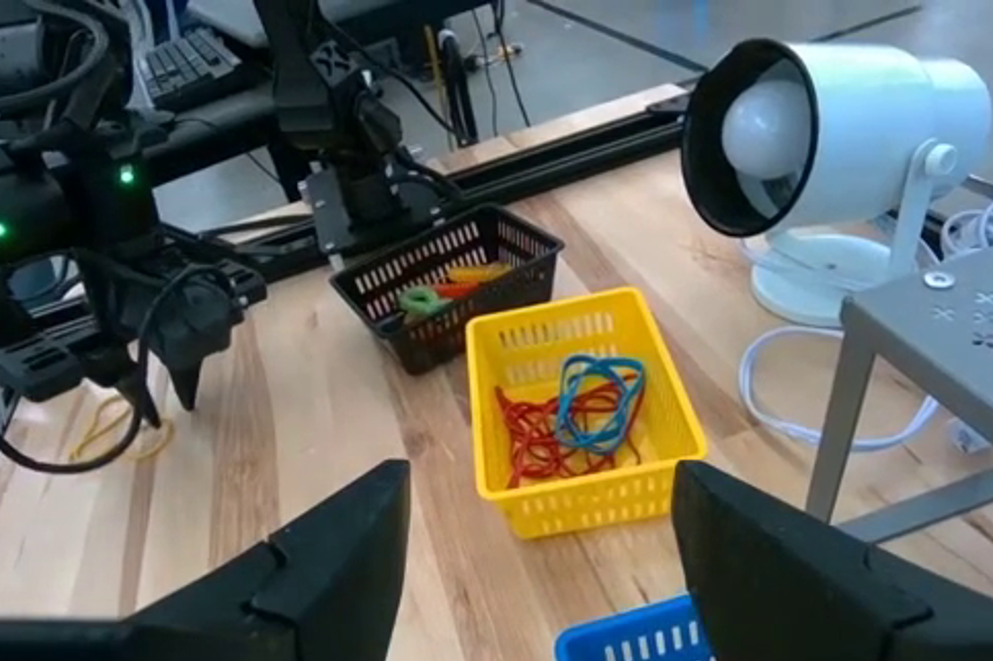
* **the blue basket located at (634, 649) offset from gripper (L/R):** Right by 0.053m.
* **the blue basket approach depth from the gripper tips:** 0.116m.
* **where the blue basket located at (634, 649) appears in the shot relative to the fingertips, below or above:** Below.
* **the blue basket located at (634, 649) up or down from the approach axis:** Down.
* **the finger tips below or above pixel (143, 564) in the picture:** Above.
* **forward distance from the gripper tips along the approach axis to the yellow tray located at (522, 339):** 0.329m.
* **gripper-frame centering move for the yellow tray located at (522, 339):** Right by 0.018m and down by 0.081m.
